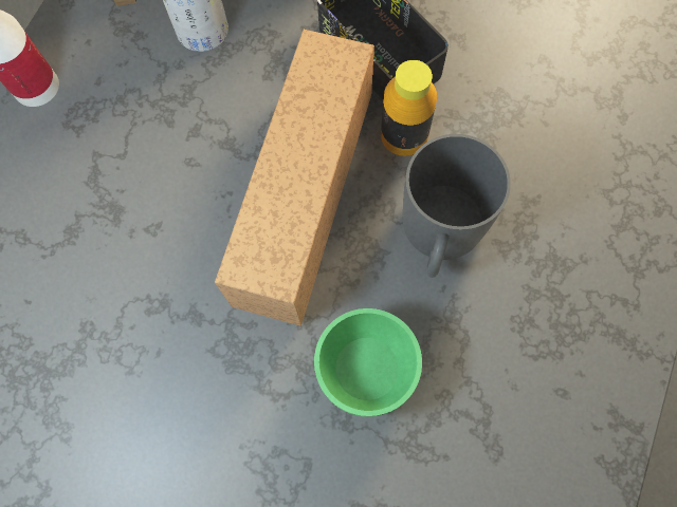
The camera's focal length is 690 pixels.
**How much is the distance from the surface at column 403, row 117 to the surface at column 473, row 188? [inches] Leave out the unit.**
4

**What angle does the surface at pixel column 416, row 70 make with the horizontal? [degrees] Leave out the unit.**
0

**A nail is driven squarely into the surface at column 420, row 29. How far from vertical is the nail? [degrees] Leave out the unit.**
90

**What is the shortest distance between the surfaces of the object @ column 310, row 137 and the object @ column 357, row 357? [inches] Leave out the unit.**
1

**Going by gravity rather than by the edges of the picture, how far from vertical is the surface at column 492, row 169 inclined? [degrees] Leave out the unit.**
1

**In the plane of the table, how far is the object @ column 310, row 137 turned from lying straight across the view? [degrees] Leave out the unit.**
74

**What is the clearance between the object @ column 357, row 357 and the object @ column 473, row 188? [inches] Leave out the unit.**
2

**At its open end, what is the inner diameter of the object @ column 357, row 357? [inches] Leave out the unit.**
3

